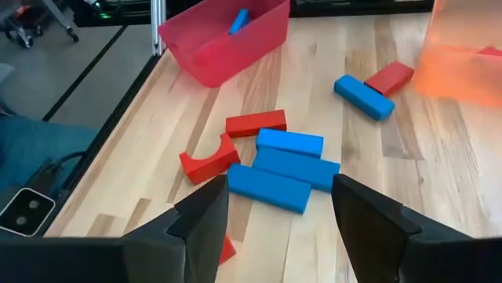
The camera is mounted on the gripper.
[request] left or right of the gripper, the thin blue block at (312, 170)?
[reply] Right.
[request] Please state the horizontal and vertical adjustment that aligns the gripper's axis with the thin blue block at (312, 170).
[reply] Right 48 mm / down 63 mm.
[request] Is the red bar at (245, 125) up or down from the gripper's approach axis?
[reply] Down.
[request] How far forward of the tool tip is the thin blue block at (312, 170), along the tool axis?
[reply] 142 mm.
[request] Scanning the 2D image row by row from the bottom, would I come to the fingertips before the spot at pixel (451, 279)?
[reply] No.
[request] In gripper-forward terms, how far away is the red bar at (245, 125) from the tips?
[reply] 207 mm.
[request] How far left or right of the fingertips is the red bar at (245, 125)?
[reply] Left 25 mm.
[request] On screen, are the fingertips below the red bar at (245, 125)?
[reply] Yes.
